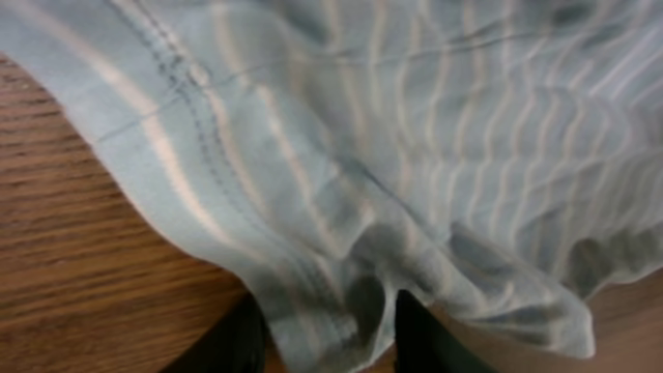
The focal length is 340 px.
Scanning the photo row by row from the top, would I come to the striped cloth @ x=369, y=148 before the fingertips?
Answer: Yes.
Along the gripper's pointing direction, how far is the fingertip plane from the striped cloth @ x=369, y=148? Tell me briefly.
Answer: Approximately 1.0 centimeters.
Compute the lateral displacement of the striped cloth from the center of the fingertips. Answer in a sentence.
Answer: It comes to 1.0 centimeters right.
